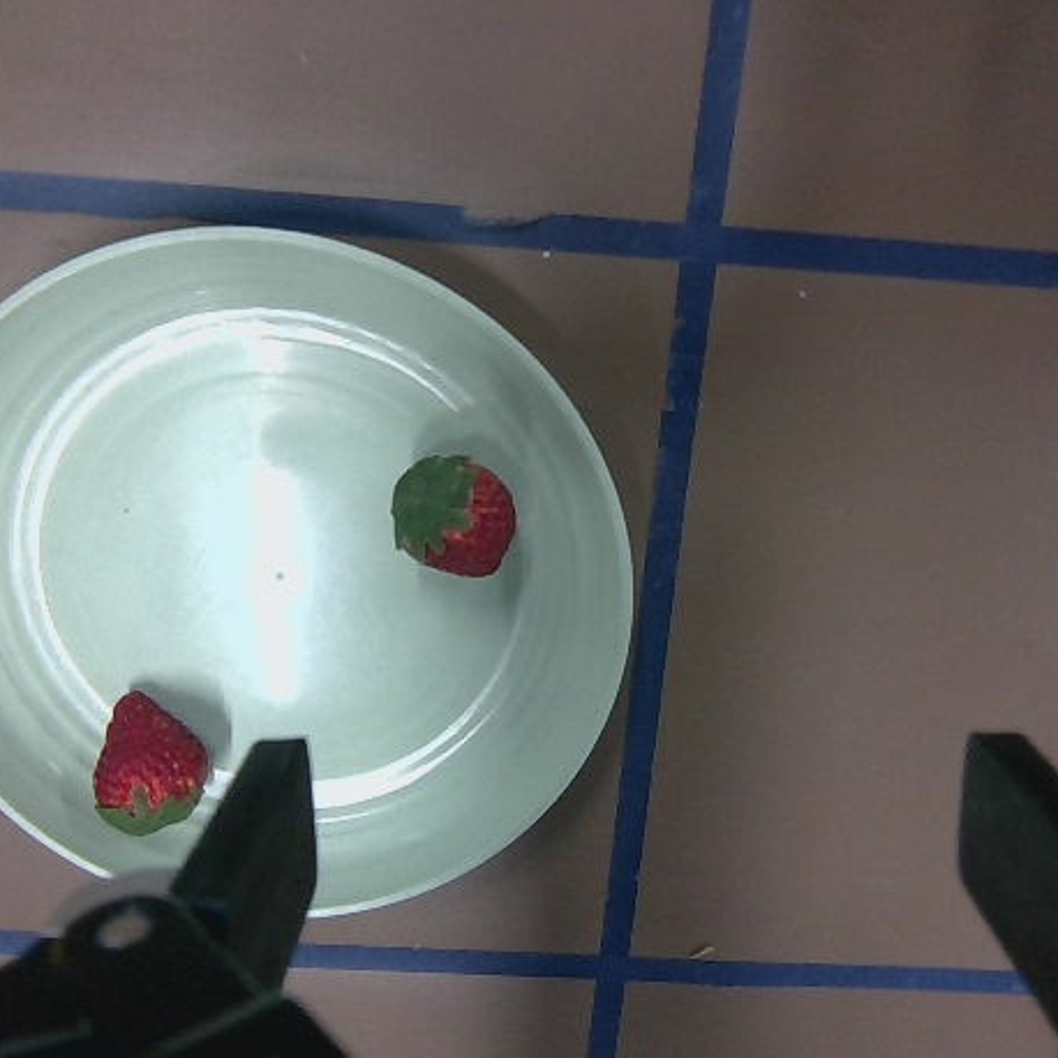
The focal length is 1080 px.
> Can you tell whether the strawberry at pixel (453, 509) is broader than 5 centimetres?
No.
